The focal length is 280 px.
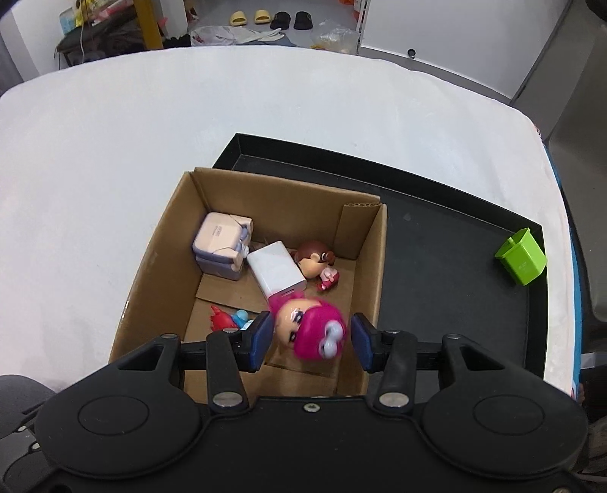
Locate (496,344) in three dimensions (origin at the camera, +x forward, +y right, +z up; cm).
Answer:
(24.6, 19.8, -10.0)

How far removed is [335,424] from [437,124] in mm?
434

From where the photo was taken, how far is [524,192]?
330 mm

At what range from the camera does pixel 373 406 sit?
55 millimetres

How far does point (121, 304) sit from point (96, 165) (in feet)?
0.73

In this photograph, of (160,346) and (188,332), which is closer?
(160,346)

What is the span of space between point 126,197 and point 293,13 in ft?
6.04

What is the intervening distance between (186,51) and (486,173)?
0.60 m

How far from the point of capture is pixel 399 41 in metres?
1.04

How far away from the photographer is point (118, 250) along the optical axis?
0.26 m

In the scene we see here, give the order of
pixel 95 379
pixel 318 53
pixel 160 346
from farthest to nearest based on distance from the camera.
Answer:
pixel 318 53
pixel 160 346
pixel 95 379

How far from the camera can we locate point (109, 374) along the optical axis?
5.6 cm

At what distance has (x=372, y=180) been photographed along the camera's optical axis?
1.011 ft

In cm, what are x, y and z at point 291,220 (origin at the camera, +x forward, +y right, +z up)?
(22.4, -1.6, 2.5)

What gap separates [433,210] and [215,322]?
10.14 inches

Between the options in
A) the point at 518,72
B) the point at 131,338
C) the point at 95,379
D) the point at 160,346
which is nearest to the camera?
the point at 95,379

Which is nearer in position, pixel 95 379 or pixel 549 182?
pixel 95 379

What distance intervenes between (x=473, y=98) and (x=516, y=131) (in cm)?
10.4

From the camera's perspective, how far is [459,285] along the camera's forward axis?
0.27 metres

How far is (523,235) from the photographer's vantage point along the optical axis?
9.85 inches

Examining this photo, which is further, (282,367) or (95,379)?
(282,367)

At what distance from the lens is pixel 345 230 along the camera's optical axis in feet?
0.72

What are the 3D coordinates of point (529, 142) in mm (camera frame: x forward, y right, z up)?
(383, 401, 203)
